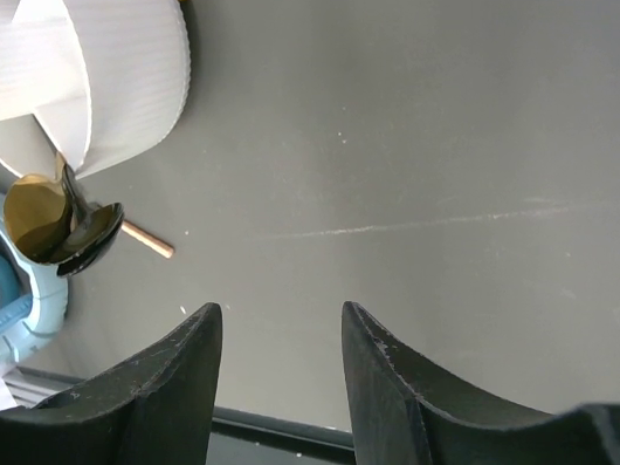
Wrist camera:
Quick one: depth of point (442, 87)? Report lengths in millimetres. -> 232 millimetres
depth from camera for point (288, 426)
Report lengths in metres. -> 0.422 metres
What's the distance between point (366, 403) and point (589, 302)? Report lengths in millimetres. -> 189 millimetres
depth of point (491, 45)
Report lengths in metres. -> 0.214 metres
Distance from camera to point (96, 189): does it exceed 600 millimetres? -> no
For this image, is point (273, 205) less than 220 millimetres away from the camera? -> no
